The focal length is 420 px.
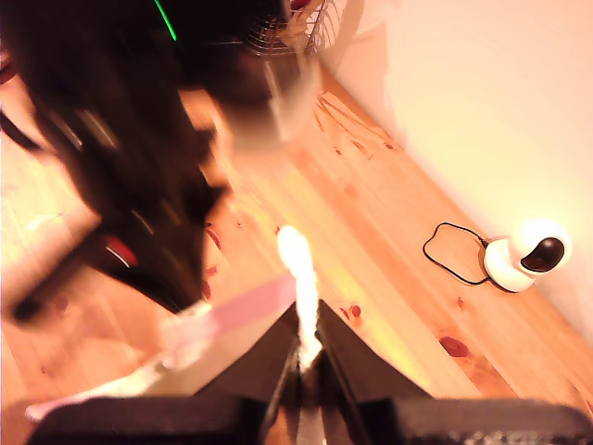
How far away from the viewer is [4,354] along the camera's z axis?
1.310 ft

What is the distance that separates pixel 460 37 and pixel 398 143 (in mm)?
211

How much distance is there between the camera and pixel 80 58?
15.6 cm

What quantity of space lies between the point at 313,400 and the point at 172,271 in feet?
0.35

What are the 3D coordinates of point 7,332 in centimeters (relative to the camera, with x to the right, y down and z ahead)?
(-28.7, 10.7, 41.2)

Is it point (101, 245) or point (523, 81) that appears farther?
point (523, 81)

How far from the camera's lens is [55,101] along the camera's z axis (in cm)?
16.4

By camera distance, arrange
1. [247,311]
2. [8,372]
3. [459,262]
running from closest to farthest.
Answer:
[8,372]
[247,311]
[459,262]

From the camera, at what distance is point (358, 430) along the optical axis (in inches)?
2.87

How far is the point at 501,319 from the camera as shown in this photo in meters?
0.62

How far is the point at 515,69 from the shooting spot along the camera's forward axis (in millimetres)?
601

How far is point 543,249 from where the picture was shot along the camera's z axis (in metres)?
0.59

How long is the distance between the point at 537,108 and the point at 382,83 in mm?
283

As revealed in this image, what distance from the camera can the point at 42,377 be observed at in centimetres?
39.9

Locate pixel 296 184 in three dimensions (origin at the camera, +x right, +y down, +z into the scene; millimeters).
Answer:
(-10, -58, 653)

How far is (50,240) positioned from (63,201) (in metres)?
0.06

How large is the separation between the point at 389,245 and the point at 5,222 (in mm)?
494

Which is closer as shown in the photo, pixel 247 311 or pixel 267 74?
pixel 267 74

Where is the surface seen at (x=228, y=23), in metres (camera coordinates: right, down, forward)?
(-0.027, -0.073, 0.155)

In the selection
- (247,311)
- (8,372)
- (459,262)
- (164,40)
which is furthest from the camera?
(459,262)

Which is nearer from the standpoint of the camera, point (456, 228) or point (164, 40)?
point (164, 40)

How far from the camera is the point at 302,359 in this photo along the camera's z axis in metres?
0.11

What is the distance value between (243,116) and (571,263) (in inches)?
25.08
